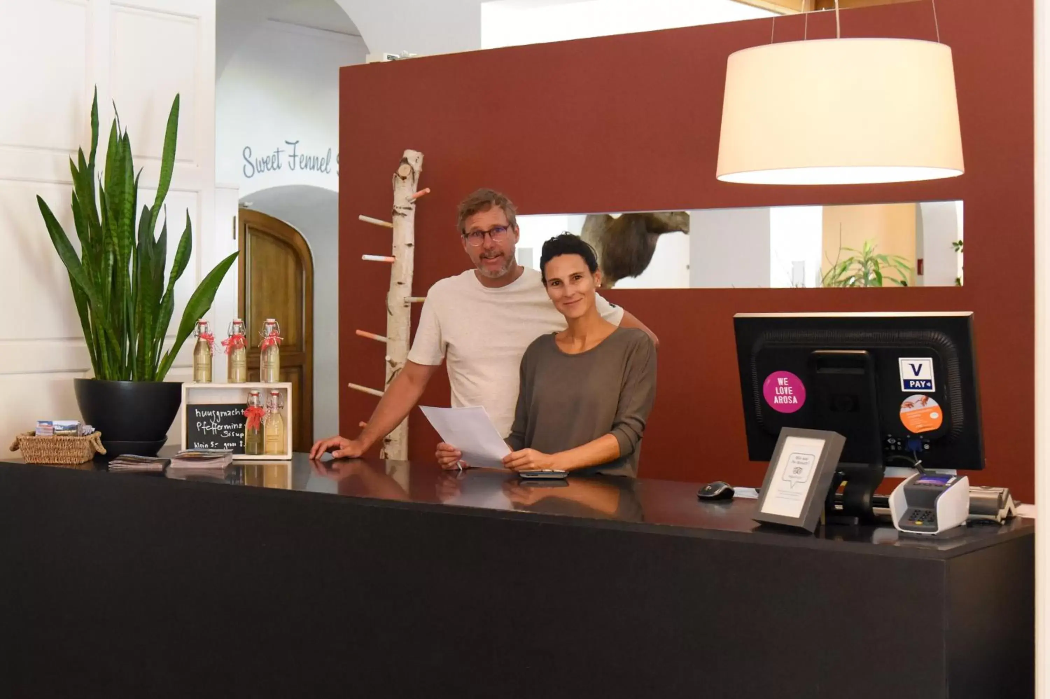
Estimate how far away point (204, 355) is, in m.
3.689
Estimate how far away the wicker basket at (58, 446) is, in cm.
355.7
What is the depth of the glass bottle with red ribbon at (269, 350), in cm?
366.8
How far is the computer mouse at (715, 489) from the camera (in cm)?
277.0
